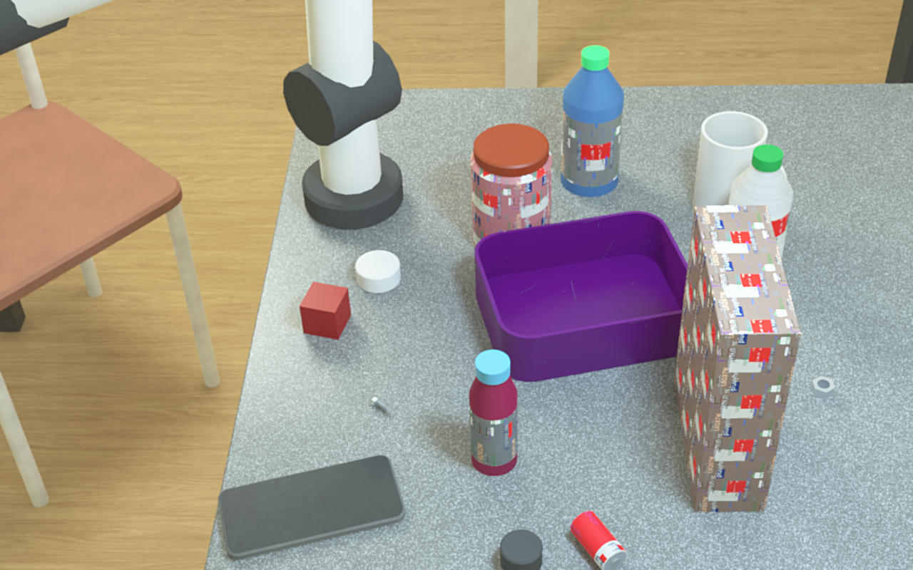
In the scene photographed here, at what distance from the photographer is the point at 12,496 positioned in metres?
2.244

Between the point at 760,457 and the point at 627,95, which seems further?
the point at 627,95

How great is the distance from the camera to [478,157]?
4.390 feet

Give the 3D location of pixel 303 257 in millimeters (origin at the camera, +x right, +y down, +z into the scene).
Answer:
(-169, -30, 1429)

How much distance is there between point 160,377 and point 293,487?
133.7 centimetres

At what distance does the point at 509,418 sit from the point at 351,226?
1.305 ft

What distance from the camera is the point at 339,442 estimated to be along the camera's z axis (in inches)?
48.25

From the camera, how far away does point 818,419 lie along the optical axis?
4.032 ft

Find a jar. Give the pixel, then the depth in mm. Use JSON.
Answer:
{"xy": [510, 179], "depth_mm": 1333}

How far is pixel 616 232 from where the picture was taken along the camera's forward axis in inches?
54.58

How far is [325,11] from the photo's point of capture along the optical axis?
1.292 meters

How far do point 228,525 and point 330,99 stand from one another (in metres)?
0.459

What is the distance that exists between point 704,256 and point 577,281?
31.6 centimetres

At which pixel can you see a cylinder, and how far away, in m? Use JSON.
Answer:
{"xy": [378, 271], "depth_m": 1.375}

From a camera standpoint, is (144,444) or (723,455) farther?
(144,444)

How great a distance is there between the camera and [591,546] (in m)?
1.103

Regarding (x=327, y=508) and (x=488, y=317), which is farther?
(x=488, y=317)

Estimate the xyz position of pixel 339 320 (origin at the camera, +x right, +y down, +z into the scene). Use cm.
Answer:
(-12.0, 3.6, 132.3)

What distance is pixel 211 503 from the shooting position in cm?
222.0
